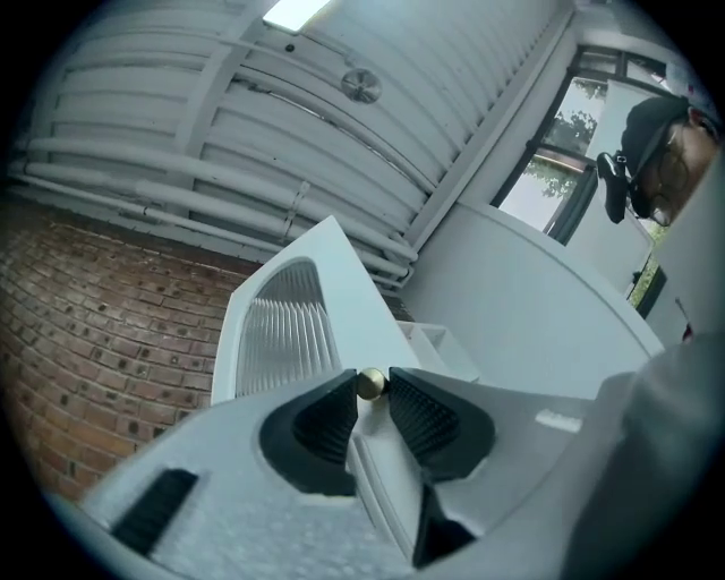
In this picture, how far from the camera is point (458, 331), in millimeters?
About 1153mm.
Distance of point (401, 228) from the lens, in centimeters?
About 158.9cm.
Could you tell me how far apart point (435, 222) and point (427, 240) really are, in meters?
About 0.191m.
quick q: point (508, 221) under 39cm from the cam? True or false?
False.
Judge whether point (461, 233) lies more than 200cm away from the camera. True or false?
False.
